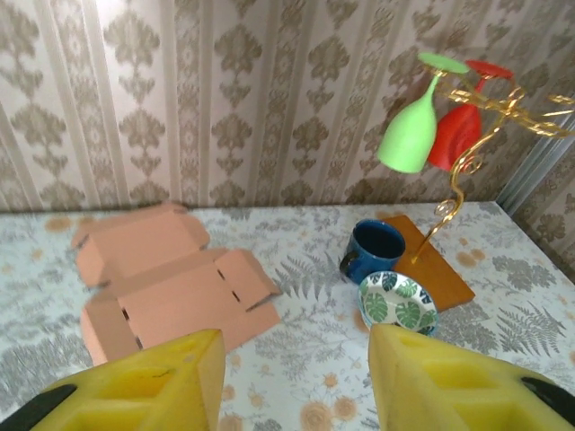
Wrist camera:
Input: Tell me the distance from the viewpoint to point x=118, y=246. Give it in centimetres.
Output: Close to 55 centimetres.
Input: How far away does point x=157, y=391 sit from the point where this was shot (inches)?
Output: Depth: 3 inches.
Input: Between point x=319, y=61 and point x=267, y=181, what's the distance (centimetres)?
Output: Roughly 24 centimetres.
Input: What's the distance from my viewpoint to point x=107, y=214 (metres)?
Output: Around 0.62 metres.
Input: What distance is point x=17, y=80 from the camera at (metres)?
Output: Roughly 0.46 metres from the viewpoint.
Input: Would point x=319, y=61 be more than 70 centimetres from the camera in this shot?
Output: No.
